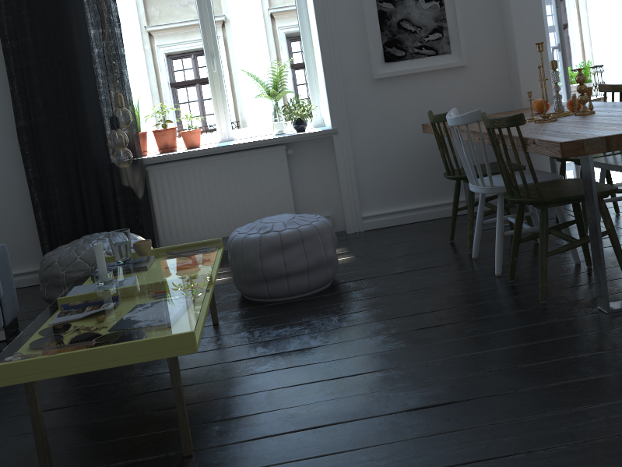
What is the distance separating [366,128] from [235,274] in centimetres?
171

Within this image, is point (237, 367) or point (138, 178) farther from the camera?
point (138, 178)

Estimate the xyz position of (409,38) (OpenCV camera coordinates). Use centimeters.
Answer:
(71, -139, 478)

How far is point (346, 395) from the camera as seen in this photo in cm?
243

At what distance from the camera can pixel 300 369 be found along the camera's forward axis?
2.71 metres

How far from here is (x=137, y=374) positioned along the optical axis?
2.93 m

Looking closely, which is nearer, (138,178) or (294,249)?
(294,249)

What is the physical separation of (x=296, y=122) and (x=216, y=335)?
7.07ft

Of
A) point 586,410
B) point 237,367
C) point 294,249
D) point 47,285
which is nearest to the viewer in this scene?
point 586,410

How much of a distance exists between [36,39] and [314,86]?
203 cm

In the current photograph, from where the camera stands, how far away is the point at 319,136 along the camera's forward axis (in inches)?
191

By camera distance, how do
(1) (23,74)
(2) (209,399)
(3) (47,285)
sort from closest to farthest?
1. (2) (209,399)
2. (3) (47,285)
3. (1) (23,74)

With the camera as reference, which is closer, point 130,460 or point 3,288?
point 130,460

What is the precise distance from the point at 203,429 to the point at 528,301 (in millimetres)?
1526

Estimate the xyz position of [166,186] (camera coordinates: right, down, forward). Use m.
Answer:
(-1.03, -0.33, 4.88)

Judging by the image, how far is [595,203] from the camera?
269cm

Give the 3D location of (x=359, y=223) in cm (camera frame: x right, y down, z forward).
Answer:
(35, -8, 499)

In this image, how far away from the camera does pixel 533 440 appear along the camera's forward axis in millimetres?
1974

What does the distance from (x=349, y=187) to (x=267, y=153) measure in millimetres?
638

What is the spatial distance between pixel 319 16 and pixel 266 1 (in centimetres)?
66

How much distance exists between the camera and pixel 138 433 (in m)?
2.40

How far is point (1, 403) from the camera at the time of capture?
2.85 meters

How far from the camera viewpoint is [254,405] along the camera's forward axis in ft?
8.09
